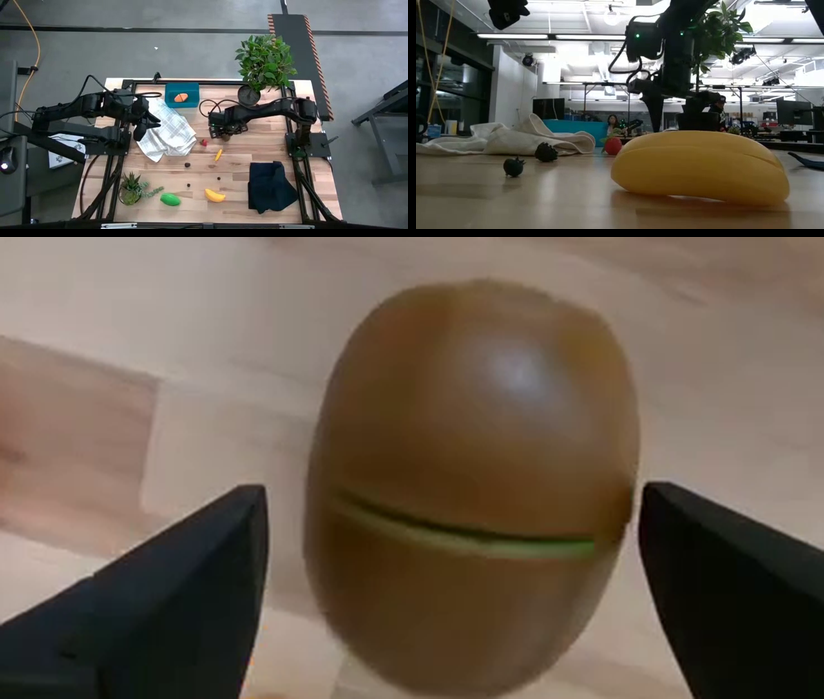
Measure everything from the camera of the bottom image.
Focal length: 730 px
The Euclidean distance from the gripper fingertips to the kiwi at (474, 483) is 0.014 m.
